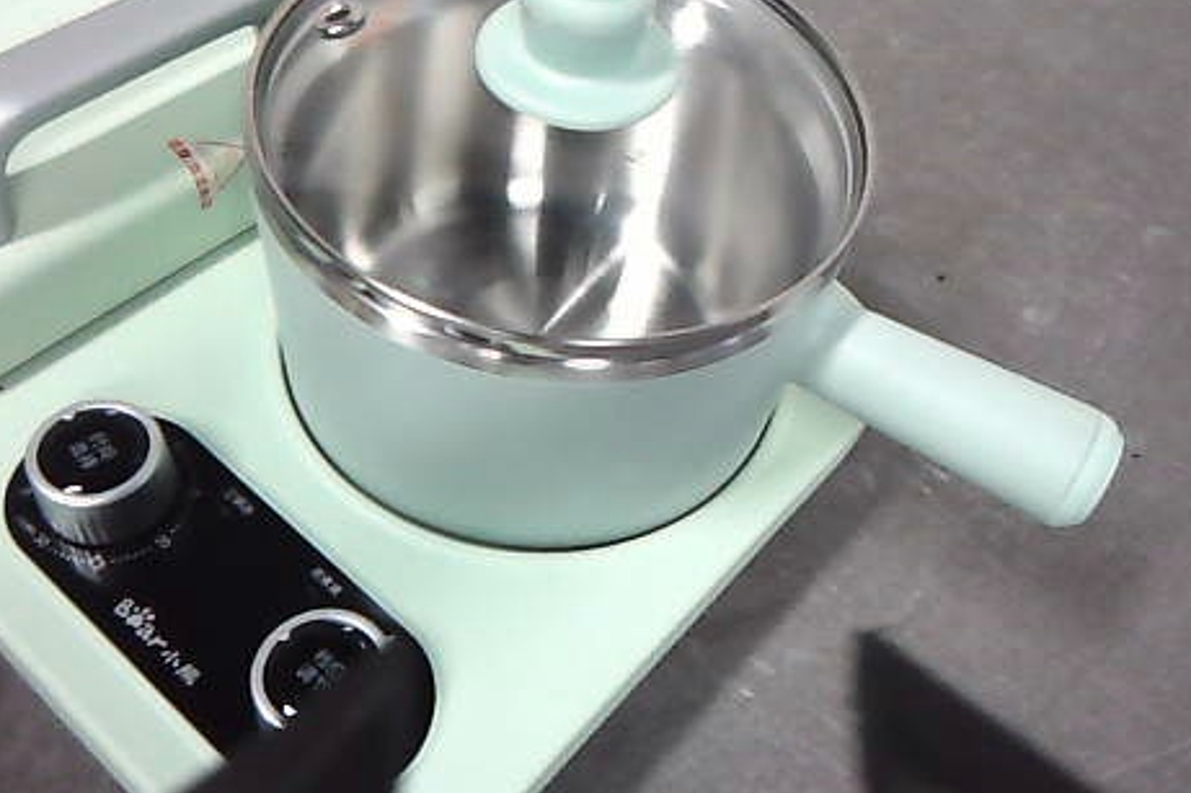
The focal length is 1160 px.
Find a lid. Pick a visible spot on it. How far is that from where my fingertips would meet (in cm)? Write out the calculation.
Where the fingertips would meet: pixel (639, 676), depth ≈ 12.3 cm
Lid: pixel (554, 143), depth ≈ 27.8 cm
Forward = object depth - fingertip depth = 27.8 - 12.3 = 15.5 cm
Right of the fingertips ≈ -1.9 cm
Down from the fingertips ≈ -9.0 cm
Distance = √(forward² + right² + down²) = √(15.5² + (-1.9)² + (-9.0)²) = 18.0 cm
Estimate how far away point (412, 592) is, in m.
0.306
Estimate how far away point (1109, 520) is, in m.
0.419
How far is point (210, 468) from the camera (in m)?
0.317
